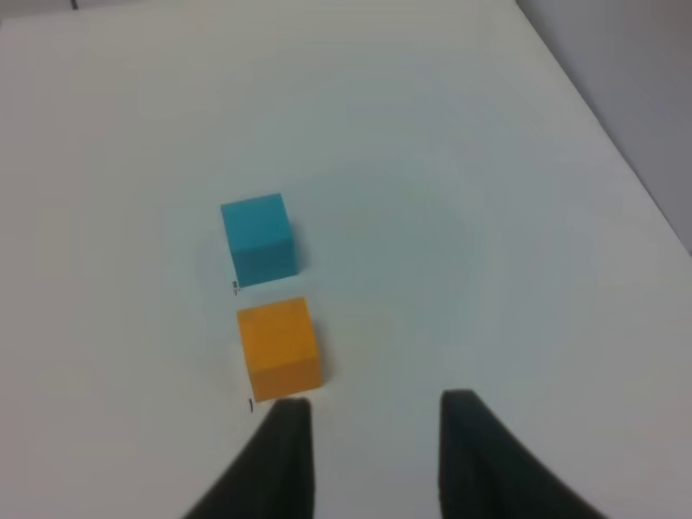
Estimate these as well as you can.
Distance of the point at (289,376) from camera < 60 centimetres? Yes
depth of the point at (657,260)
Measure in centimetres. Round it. 47 centimetres
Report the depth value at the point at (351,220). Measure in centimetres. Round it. 49 centimetres
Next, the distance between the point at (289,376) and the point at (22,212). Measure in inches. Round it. 10 inches
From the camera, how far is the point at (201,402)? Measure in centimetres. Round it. 39 centimetres
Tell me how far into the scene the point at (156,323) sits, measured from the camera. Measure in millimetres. 428 millimetres
